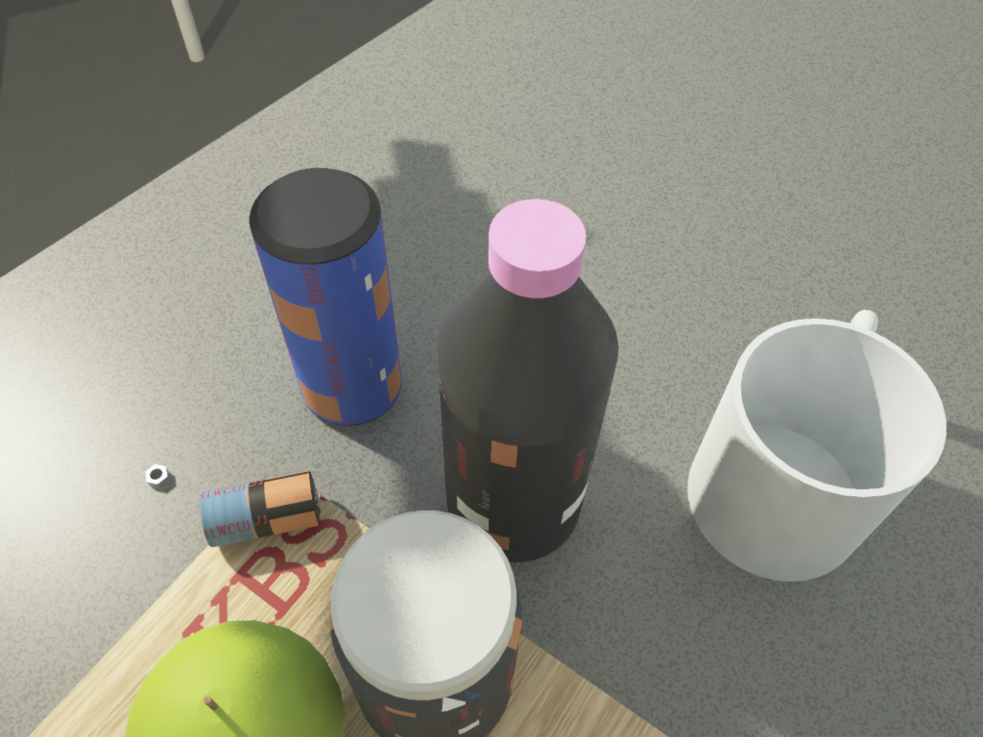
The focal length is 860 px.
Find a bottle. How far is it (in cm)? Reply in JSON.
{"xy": [525, 383], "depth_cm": 28.9}
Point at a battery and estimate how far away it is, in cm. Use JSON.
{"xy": [259, 509], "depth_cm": 38.9}
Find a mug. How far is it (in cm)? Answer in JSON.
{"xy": [825, 432], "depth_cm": 43.0}
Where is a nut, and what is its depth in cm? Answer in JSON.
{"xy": [155, 471], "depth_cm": 42.5}
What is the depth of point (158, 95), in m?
1.599
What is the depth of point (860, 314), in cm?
39.6
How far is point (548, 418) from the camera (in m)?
0.297
